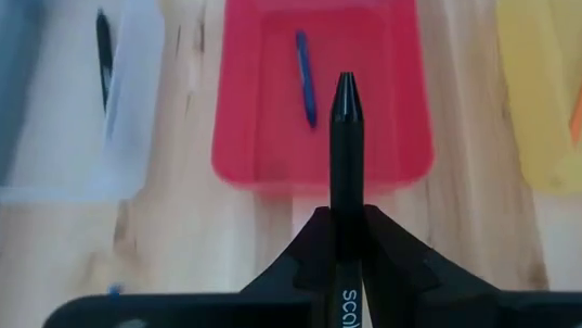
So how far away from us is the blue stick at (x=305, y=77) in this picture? 0.280 metres
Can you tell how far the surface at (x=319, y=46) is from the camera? 0.294 metres
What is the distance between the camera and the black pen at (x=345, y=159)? 0.096 metres
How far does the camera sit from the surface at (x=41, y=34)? 0.312 metres
